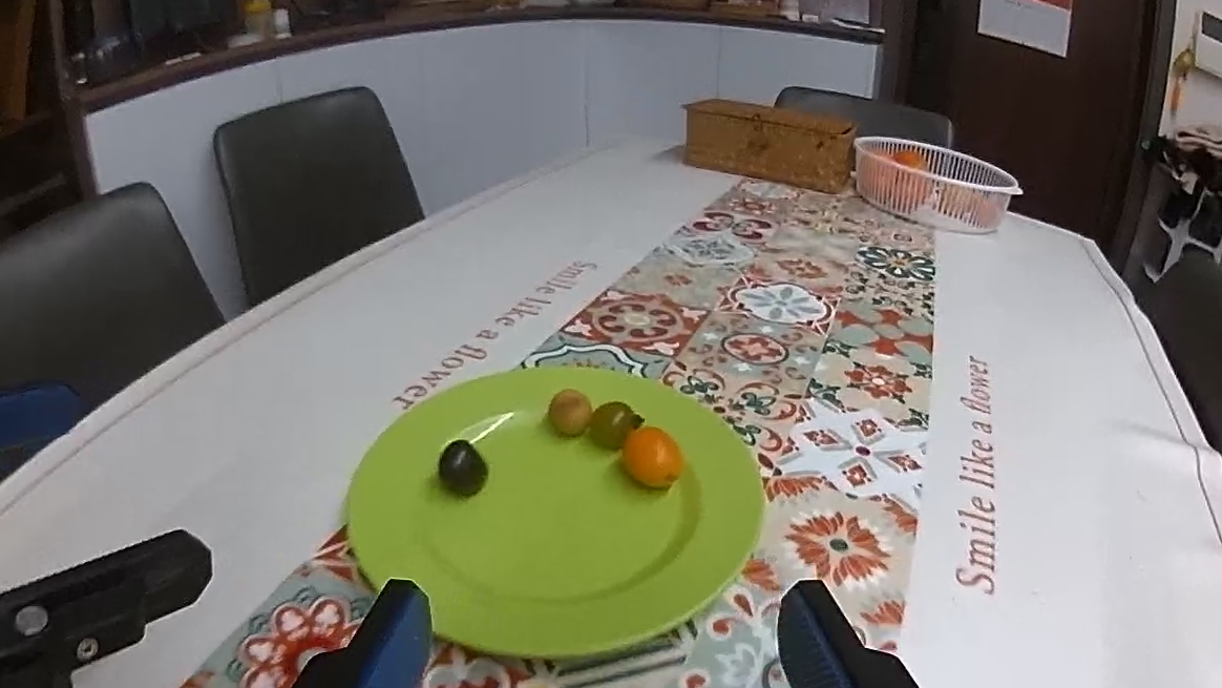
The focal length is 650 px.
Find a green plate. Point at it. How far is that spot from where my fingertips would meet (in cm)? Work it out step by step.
Where the fingertips would meet: pixel (610, 592), depth ≈ 12.9 cm
Green plate: pixel (563, 560), depth ≈ 31.5 cm
Forward = object depth − fingertip depth = 31.5 − 12.9 = 18.6 cm
Right of the fingertips ≈ -2.2 cm
Down from the fingertips ≈ 3.6 cm
Straight-line distance = √(forward² + right² + down²) = √(18.6² + (-2.2)² + 3.6²) = 19.1 cm
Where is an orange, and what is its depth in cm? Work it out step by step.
Location: (650, 451)
Edges: (629, 434), (675, 480)
Apparent size = √((675 − 629)² + (480 − 434)²) = 65 px
Physical size ≈ 3.5 cm
Depth = focal length × physical size ÷ apparent size = 650 × 3.5 ÷ 65 = 35.0 cm
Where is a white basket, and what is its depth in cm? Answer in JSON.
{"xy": [948, 190], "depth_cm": 73.5}
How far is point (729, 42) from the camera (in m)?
1.66
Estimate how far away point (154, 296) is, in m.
0.73
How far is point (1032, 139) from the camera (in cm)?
172.9
